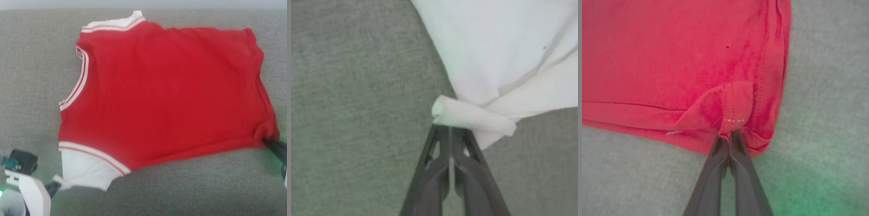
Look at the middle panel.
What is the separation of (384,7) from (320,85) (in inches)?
1.85

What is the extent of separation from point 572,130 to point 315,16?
141 millimetres

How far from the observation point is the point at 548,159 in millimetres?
131

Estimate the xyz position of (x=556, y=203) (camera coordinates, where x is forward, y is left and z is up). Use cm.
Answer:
(13.6, -6.8, -5.3)

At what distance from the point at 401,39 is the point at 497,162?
8.0 cm

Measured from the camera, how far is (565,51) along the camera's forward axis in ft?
0.372

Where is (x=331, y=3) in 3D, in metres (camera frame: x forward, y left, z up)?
(0.110, 0.047, 0.048)

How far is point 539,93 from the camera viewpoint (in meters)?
0.118

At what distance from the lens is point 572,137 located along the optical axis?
12.9 cm

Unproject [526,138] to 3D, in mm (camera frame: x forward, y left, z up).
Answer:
(128, -48, -16)

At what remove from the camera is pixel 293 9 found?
0.361 feet

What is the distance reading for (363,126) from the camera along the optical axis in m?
0.122

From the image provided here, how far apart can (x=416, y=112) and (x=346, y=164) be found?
1.69 inches

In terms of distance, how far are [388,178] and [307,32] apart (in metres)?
0.079

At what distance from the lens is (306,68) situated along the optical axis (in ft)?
0.375

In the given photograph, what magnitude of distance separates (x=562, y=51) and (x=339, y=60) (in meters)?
0.107

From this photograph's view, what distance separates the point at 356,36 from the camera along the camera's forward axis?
113 mm

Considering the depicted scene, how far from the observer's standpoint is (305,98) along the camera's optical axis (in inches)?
4.61
